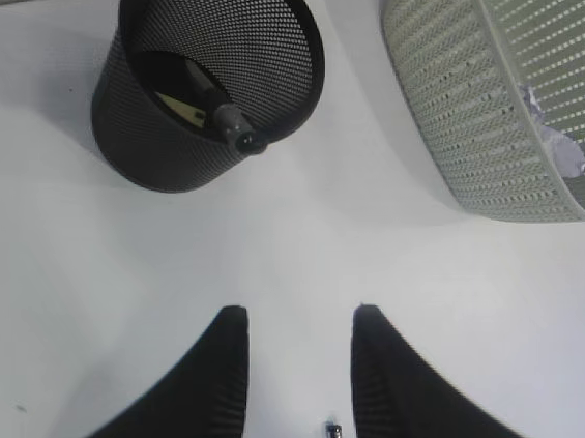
Comparing how far the holder at (213, 78) and the surface at (573, 428) are from the camera, the nearer is the holder at (213, 78).
Between the surface at (327, 393) and the surface at (456, 357), the lens is nearest to the surface at (327, 393).
The surface at (409, 256) has a depth from the camera of 351 millimeters.
The surface at (573, 428) and the holder at (213, 78) are 373 millimeters apart.
Relative to the camera, the surface at (58, 60) sits at a depth of 259 millimeters.
The surface at (93, 251) appears at a camera distance of 256 millimeters.
